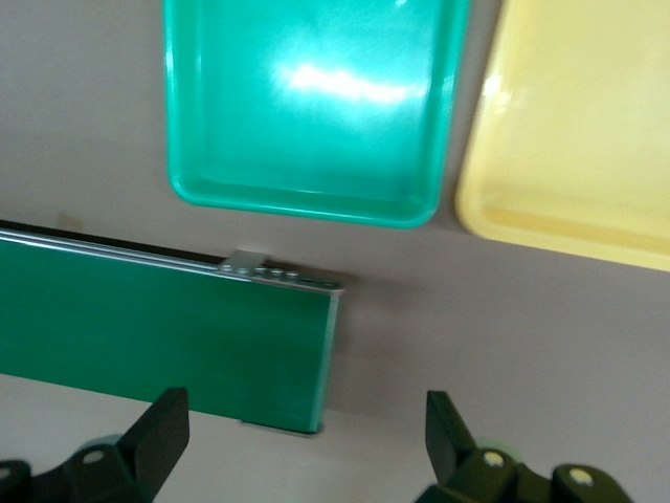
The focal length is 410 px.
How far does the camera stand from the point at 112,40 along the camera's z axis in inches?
14.69

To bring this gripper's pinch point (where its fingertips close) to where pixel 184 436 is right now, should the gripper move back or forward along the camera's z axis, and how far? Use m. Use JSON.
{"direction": "back", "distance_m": 0.019}

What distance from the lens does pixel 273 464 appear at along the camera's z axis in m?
0.503

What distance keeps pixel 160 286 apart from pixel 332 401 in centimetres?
23.1

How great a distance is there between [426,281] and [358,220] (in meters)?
0.098

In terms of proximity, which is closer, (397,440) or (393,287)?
(393,287)

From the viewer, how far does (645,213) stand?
0.365m

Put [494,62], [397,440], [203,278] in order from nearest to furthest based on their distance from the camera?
[494,62]
[203,278]
[397,440]

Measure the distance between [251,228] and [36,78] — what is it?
0.834ft

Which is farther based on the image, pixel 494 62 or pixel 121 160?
pixel 121 160

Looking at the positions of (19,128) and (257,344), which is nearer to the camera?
(257,344)

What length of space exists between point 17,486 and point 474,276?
37.3 centimetres

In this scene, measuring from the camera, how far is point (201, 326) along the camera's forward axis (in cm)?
37.2

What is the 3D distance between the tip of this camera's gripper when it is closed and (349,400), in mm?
317

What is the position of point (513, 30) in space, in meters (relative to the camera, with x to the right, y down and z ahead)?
(0.136, -0.172, 0.311)

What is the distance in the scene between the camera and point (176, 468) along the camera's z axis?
52.3 centimetres

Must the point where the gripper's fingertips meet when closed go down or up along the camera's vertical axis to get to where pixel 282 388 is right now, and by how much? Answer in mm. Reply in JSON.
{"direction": "down", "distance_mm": 68}

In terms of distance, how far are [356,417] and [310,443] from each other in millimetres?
70

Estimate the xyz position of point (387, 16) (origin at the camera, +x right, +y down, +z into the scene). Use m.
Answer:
(0.043, -0.201, 0.341)

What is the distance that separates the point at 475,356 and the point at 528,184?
18.3 cm

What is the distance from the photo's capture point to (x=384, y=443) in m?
0.473

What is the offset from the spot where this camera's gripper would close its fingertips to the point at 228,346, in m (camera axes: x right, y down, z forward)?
(-0.090, 0.027, 0.212)

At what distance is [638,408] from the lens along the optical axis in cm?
42.3

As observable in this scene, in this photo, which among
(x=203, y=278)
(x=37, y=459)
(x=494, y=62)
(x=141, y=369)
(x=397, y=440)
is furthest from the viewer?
(x=37, y=459)

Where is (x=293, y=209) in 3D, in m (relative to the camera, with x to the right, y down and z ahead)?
(-0.041, -0.041, 0.377)

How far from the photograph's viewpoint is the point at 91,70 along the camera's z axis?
0.384 meters

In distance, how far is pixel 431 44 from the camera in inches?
13.54
